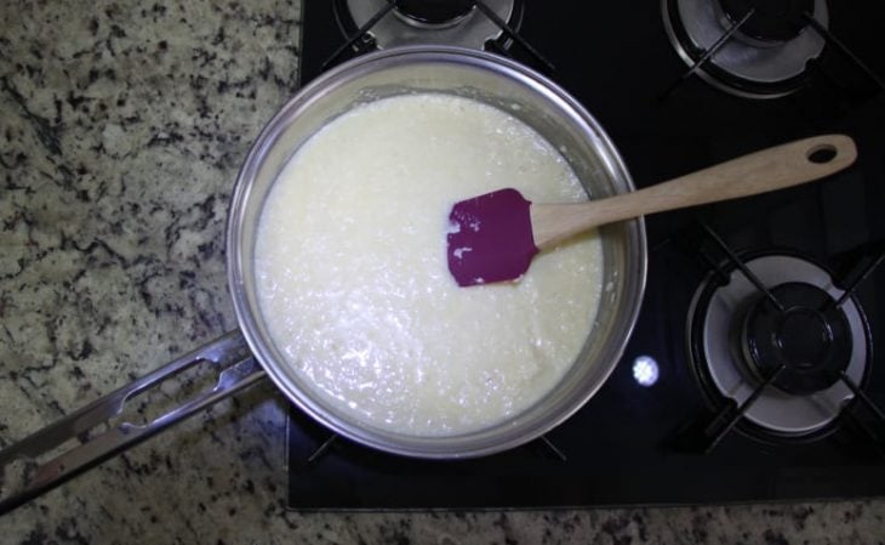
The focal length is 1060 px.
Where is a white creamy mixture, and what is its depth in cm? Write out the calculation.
Position in the image: (400, 276)
Edges: (335, 120), (502, 419)
Size in pixels = √((502 − 335)² + (419 − 120)²) = 342 px
Actual size ≈ 21.8 cm
Depth = focal length × actual size / size in pixels = 1060 × 21.8 / 342 = 67.6 cm
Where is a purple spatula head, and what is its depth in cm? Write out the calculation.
Position in the image: (490, 238)
Edges: (463, 285), (517, 191)
Size in pixels = √((517 − 463)² + (285 − 191)²) = 108 px
Actual size ≈ 6.8 cm
Depth = focal length × actual size / size in pixels = 1060 × 6.8 / 108 = 66.7 cm
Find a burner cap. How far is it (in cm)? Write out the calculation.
Position in the image: (798, 339)
Edges: (763, 296), (834, 382)
Size in pixels = √((834 − 763)² + (382 − 296)²) = 112 px
Actual size ≈ 6.7 cm
Depth = focal length × actual size / size in pixels = 1060 × 6.7 / 112 = 63.4 cm
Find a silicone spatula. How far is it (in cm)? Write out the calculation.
Position in the image: (546, 226)
Edges: (447, 248), (855, 149)
Size in pixels = √((855 − 447)² + (248 − 149)²) = 420 px
Actual size ≈ 25.4 cm
Depth = focal length × actual size / size in pixels = 1060 × 25.4 / 420 = 64.1 cm
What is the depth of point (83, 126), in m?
0.68
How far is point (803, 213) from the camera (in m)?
0.69
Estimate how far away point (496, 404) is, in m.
0.67
